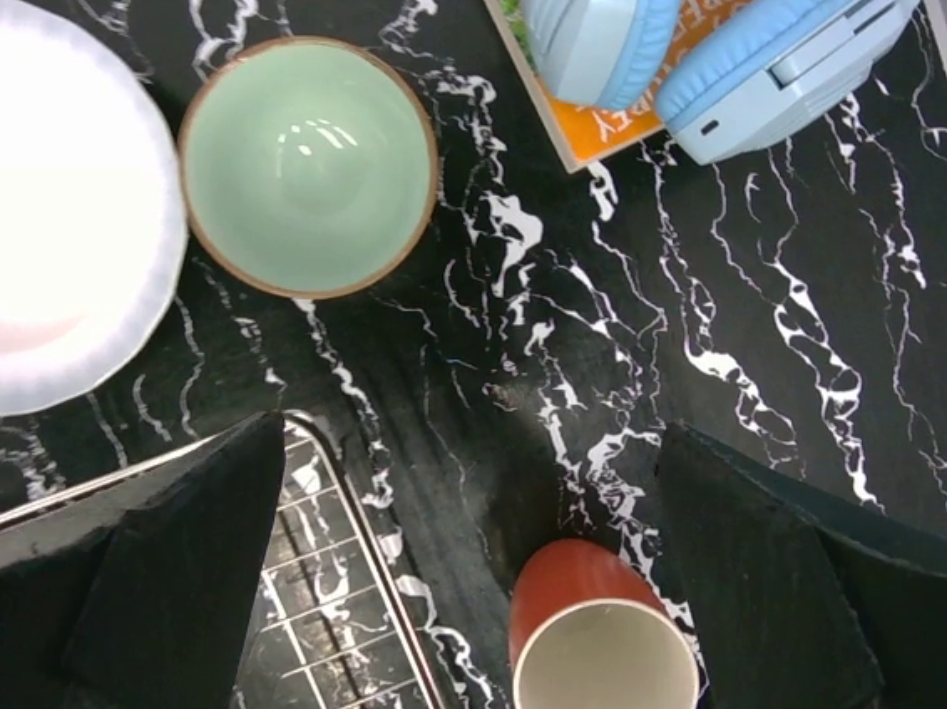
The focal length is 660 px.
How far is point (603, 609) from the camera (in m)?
0.38
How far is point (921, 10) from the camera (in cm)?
36.5
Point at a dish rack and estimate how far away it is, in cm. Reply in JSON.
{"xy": [333, 669], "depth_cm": 39.1}
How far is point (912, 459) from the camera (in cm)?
38.6
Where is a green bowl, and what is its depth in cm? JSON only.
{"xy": [307, 142], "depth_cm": 33.8}
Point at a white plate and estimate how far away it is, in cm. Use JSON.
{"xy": [57, 218], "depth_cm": 35.2}
